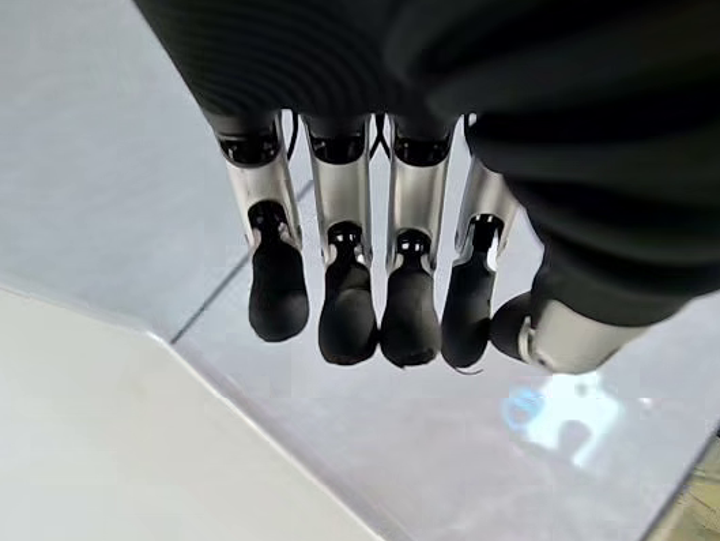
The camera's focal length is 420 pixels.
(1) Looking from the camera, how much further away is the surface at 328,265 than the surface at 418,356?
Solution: 2.1 centimetres.
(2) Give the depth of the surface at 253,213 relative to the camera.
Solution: 12.3 centimetres.
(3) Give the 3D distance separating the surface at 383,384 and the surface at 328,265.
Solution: 42.8 centimetres.
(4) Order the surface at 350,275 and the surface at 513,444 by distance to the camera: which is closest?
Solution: The surface at 350,275.
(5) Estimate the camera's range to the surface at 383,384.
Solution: 53.3 centimetres.
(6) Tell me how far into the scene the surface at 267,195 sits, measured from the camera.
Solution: 12.0 centimetres.
